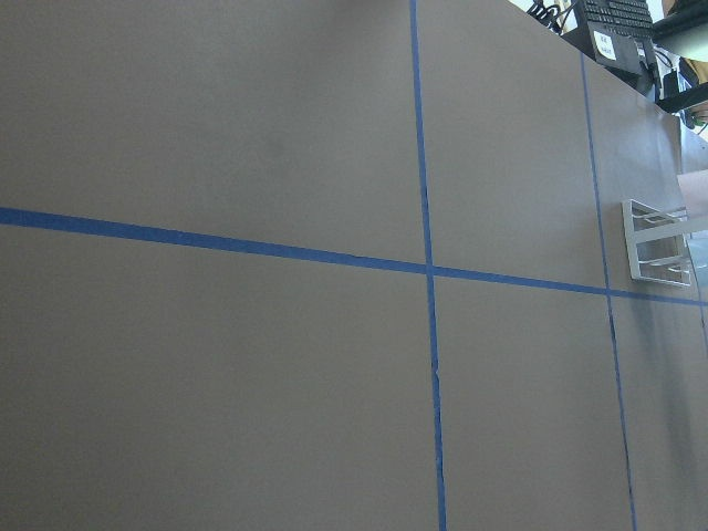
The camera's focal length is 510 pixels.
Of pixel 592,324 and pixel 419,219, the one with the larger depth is pixel 592,324.
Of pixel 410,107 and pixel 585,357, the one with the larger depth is pixel 585,357.
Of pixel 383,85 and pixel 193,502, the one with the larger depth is pixel 383,85.
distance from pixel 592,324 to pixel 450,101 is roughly fifteen inches
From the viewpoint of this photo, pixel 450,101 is twenty-three inches away.
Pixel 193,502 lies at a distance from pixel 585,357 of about twenty-two inches.
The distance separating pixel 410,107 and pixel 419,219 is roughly five inches.
